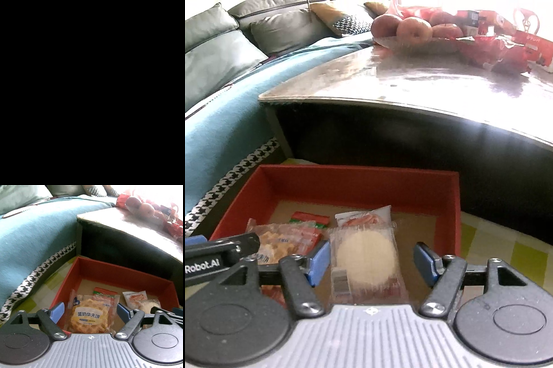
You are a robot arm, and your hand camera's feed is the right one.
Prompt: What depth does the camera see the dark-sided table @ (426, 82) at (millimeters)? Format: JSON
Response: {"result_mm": 246}

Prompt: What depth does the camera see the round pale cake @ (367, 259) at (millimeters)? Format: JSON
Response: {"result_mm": 174}

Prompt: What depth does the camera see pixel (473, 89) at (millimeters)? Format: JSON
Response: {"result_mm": 223}

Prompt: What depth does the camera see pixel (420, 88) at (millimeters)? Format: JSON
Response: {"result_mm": 231}

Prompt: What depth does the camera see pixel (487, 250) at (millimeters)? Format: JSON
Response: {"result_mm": 215}

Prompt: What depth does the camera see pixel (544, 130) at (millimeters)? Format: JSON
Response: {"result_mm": 150}

